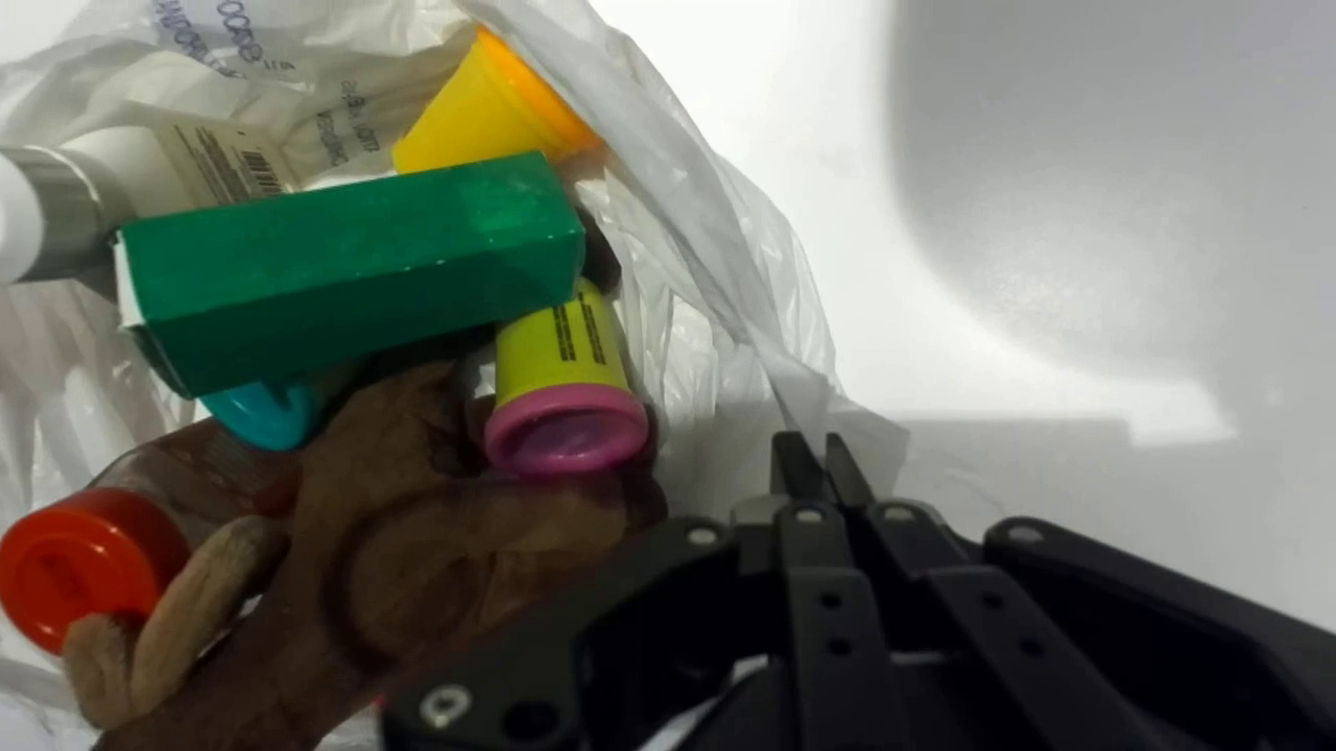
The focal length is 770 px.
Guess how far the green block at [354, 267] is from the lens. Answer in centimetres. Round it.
around 19 cm
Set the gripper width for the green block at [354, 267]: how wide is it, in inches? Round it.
around 2 in
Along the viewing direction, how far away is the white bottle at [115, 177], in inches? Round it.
around 7 in
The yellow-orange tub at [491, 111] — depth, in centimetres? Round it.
around 22 cm
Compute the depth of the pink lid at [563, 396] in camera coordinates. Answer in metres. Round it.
around 0.22 m
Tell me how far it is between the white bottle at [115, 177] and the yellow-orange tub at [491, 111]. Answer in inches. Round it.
around 4 in
